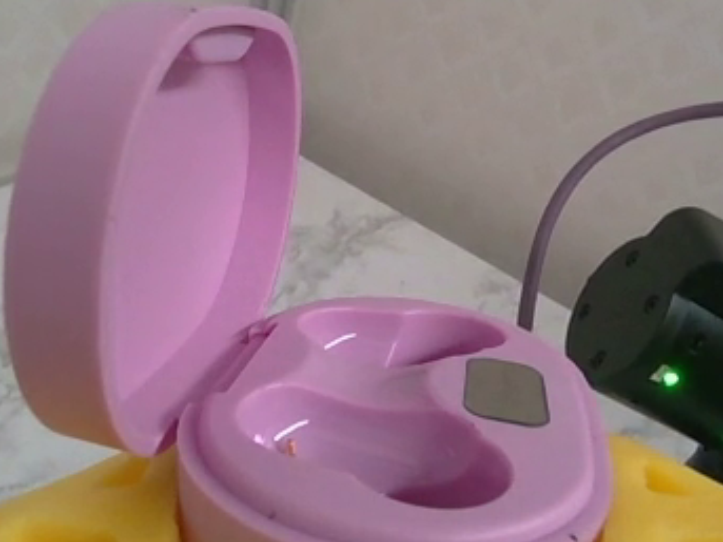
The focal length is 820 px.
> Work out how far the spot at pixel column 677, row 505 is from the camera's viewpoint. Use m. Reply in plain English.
Seen from the camera, the spot at pixel column 677, row 505 lies at a depth of 0.072 m.
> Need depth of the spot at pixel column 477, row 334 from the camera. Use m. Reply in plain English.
The spot at pixel column 477, row 334 has a depth from the camera of 0.103 m.
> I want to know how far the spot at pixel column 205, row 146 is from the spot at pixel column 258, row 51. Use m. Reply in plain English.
The distance of the spot at pixel column 205, row 146 from the spot at pixel column 258, row 51 is about 0.013 m.
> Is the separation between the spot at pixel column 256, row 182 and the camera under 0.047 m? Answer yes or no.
No.
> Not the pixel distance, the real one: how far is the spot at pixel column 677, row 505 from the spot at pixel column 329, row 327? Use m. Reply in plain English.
The spot at pixel column 677, row 505 and the spot at pixel column 329, row 327 are 0.046 m apart.
